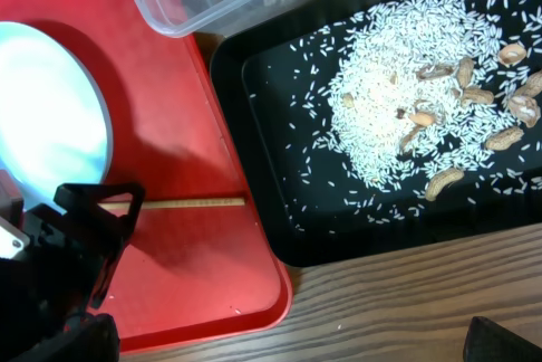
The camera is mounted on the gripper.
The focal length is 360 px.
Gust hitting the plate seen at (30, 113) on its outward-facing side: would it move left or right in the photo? Right
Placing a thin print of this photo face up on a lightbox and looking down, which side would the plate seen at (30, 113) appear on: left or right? Left
